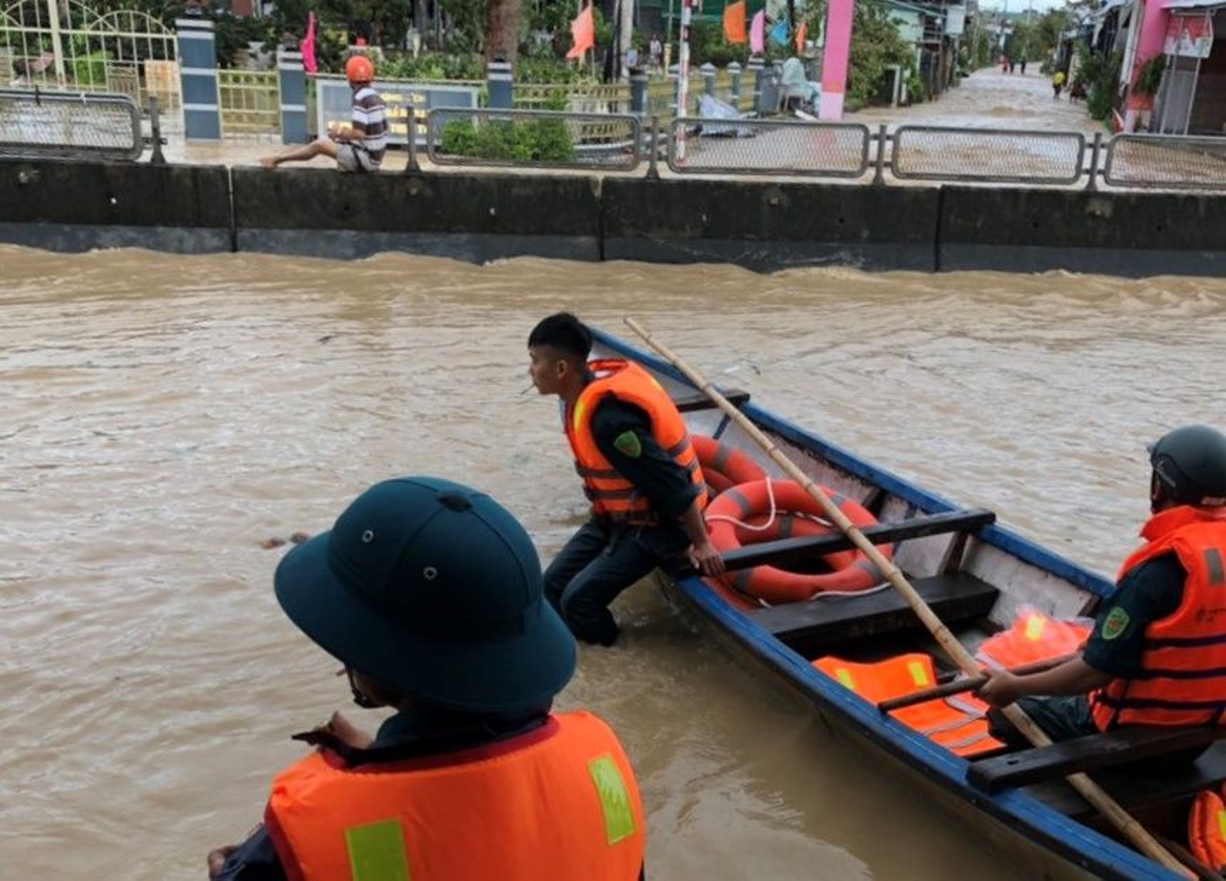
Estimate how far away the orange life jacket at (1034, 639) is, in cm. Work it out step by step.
Opposite edges: (977, 650), (1092, 627)
Real span ≈ 40.0 cm
Apparent span = sqrt((1092 - 977)^2 + (650 - 627)^2) = 117 px
Focal length ≈ 1160 px
Distance = focal length * real span / apparent span = 1160 * 40.0 / 117 = 396.6 cm
